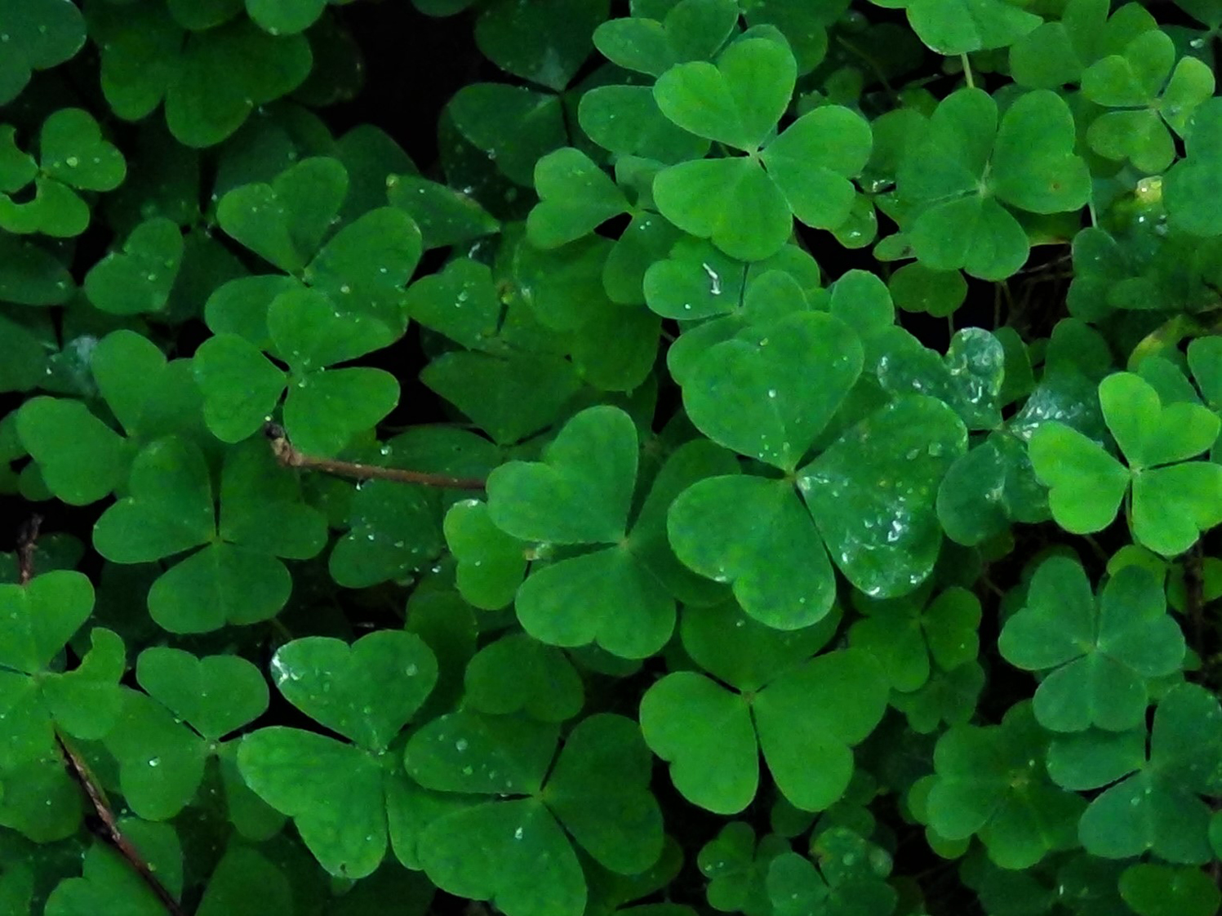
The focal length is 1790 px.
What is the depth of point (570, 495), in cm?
22.6
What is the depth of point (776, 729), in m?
0.231
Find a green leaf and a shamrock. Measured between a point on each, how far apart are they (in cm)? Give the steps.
Green leaf: at (884, 493), depth ≈ 22.3 cm
Shamrock: at (332, 764), depth ≈ 23.5 cm
Difference across the image ≈ 7.9 cm
Depth difference = 23.5 − 22.3 = 1.2 cm
Total distance = √(difference across the image² + depth difference²) = √(7.9² + 1.2²) = 8.0 cm
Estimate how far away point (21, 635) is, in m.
0.240
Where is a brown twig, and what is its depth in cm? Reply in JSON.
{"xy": [358, 467], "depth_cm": 25.0}
